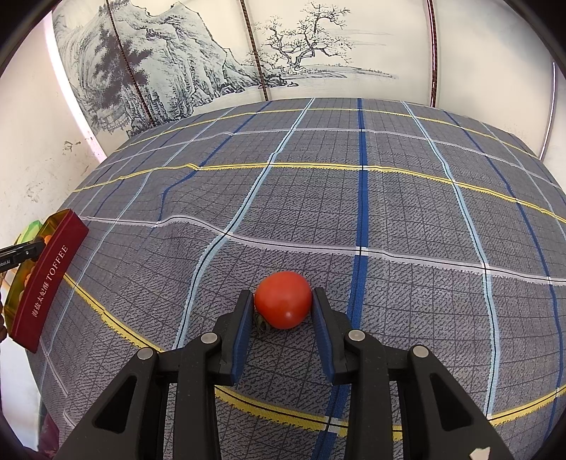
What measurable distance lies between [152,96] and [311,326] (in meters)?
0.924

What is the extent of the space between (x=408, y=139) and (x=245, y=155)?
8.94 inches

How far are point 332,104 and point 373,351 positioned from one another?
44.0cm

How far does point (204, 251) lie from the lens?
15.5 centimetres

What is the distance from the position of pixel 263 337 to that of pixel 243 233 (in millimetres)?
90

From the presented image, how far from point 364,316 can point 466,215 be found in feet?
0.457

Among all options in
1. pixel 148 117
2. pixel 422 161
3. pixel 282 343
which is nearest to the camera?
pixel 282 343

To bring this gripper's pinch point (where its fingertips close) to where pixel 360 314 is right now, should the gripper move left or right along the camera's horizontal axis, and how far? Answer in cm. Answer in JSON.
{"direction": "right", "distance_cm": 4.5}

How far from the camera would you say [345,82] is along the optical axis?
1.500 ft

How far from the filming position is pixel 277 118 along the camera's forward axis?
13.91 inches

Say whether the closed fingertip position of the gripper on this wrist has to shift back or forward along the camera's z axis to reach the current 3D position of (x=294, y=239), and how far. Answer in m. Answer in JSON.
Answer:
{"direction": "forward", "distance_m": 0.033}

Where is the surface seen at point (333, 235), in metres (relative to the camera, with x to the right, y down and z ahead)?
(0.038, -0.003, 0.158)

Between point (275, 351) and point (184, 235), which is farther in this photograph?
point (184, 235)

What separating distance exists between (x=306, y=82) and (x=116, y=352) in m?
0.683

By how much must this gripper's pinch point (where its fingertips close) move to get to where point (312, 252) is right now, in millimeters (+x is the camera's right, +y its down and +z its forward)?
(20, -28, 23)

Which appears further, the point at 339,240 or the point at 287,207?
the point at 287,207

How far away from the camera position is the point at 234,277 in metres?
0.146

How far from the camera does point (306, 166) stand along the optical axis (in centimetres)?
22.5

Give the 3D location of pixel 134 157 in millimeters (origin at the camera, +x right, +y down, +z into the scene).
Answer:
(-366, -208, 424)

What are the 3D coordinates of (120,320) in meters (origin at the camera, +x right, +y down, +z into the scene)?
(-0.126, 0.062, 0.127)

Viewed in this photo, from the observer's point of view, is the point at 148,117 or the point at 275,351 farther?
the point at 148,117

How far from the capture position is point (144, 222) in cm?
21.9

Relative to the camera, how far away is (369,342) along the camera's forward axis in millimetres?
72

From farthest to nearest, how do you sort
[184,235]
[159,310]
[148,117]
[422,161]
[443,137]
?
[148,117] > [443,137] > [422,161] > [184,235] > [159,310]

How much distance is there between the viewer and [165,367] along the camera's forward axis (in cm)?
6.4

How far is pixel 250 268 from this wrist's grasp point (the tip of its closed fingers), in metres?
0.037

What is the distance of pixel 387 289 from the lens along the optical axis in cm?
12.2
